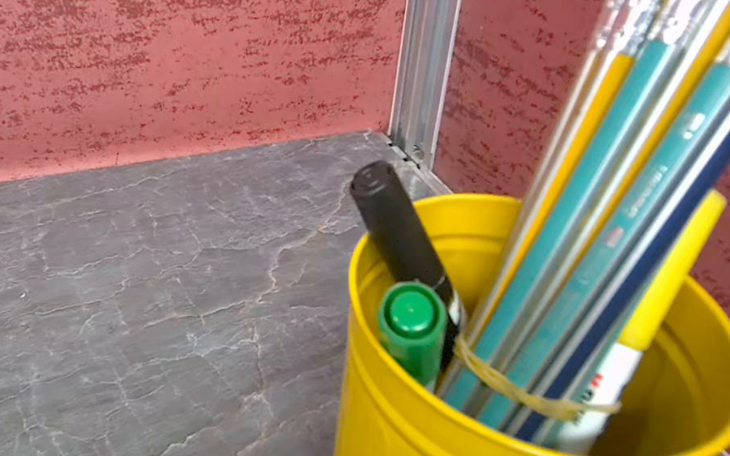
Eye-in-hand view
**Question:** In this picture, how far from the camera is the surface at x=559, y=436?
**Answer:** Approximately 16.0 cm

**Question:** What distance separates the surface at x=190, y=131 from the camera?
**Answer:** Approximately 46.8 cm

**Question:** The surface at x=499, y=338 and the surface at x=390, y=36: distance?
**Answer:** Approximately 40.5 cm

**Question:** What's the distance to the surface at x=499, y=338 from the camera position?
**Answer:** Approximately 15.8 cm

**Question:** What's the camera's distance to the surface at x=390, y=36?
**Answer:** Approximately 51.6 cm

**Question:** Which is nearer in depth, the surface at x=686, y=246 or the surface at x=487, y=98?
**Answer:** The surface at x=686, y=246

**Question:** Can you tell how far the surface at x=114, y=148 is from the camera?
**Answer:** Approximately 44.2 cm

